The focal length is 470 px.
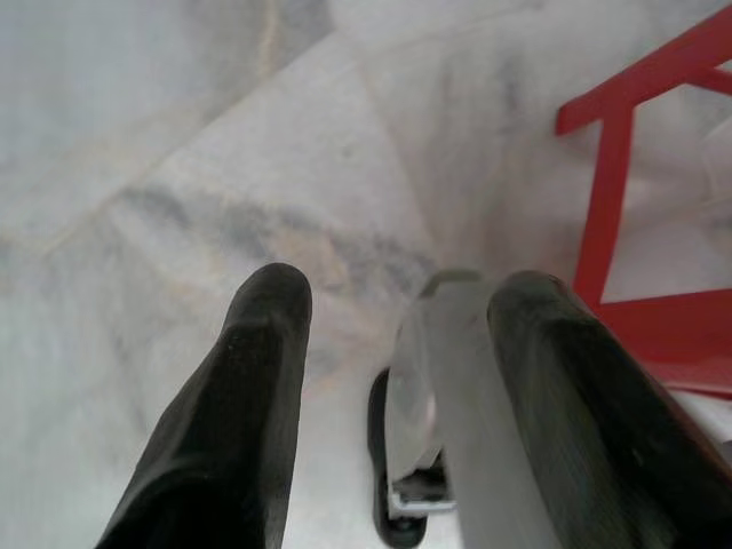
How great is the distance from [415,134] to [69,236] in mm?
444

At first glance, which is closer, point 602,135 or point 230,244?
point 602,135

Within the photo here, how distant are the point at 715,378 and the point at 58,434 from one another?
0.658 m

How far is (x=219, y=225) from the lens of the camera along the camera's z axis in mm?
572

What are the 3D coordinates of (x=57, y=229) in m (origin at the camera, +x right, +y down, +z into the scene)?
(-0.378, -0.054, 0.560)

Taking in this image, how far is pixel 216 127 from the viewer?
22.72 inches

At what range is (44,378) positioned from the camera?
21.70 inches

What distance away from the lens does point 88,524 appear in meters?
0.547

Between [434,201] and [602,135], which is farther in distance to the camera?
[434,201]

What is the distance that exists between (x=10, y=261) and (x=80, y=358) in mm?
144

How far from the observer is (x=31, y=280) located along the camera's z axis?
55.6 cm

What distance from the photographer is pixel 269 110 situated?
58.2 centimetres

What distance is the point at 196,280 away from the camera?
56.7 centimetres

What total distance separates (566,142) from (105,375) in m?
0.645

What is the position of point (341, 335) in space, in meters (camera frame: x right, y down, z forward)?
(-0.035, 0.075, 0.571)

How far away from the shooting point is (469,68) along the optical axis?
23.74 inches
